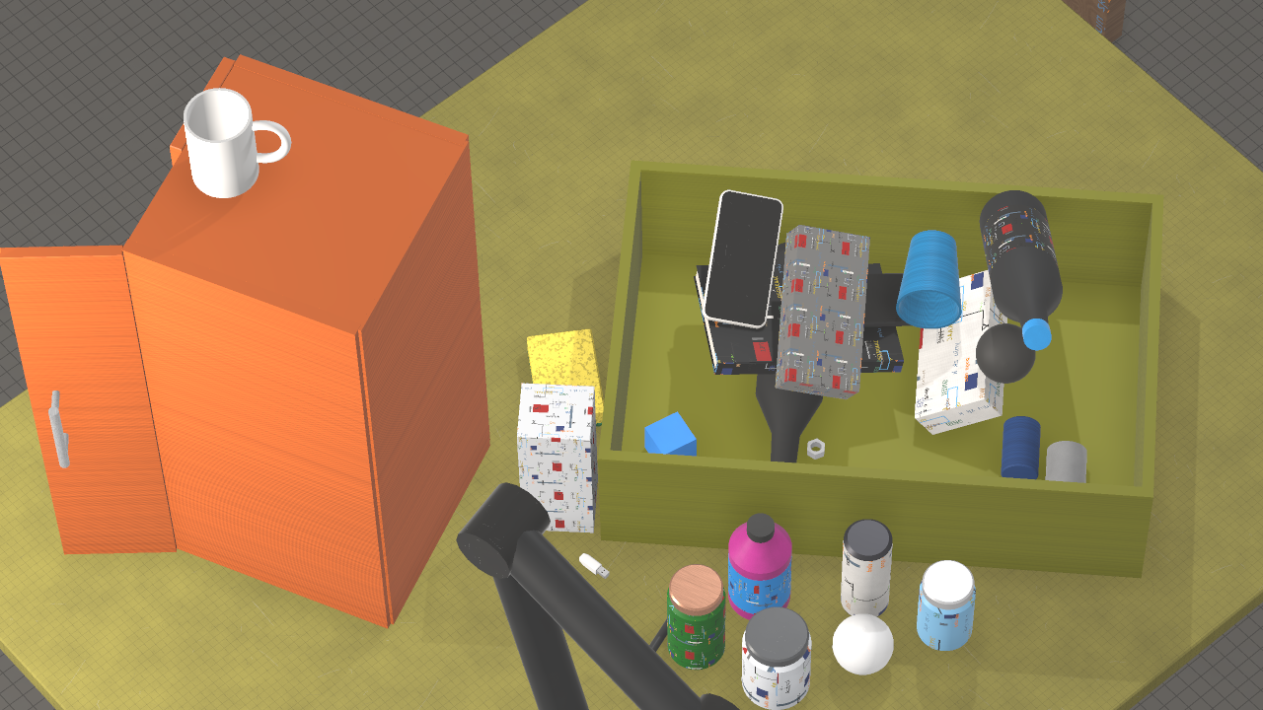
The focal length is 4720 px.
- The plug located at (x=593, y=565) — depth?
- about 5.22 m
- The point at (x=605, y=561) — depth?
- about 5.23 m
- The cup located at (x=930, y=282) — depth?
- about 5.25 m
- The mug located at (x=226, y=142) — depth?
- about 4.72 m
